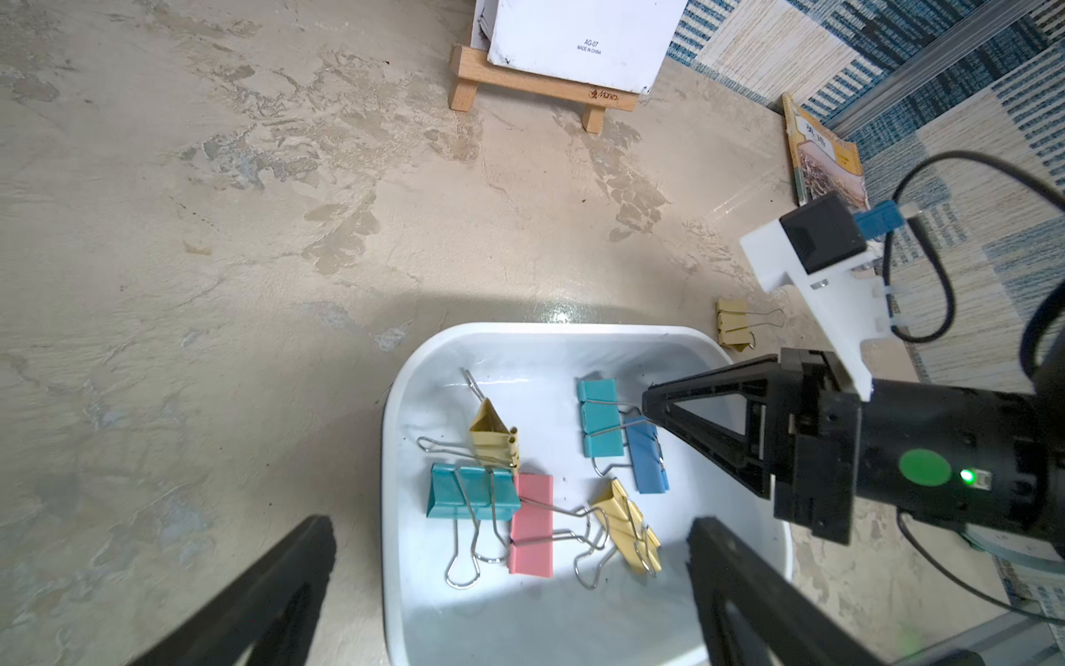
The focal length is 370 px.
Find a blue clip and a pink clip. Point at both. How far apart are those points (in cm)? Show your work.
Blue clip: pixel (647, 462), depth: about 27.3 cm
Pink clip: pixel (532, 525), depth: about 22.1 cm
Offset in the image plane: about 8.9 cm
Depth offset = 27.3 - 22.1 = 5.2 cm
Distance = sqrt(offset in the image plane^2 + depth offset^2) = sqrt(8.9^2 + 5.2^2) = 10.3 cm
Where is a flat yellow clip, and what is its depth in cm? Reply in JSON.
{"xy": [629, 527], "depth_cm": 23.9}
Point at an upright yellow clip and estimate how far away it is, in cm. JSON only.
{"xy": [493, 438], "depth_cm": 19.4}
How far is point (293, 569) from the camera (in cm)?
7.5
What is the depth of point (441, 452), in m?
0.223
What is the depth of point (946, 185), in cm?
60.4
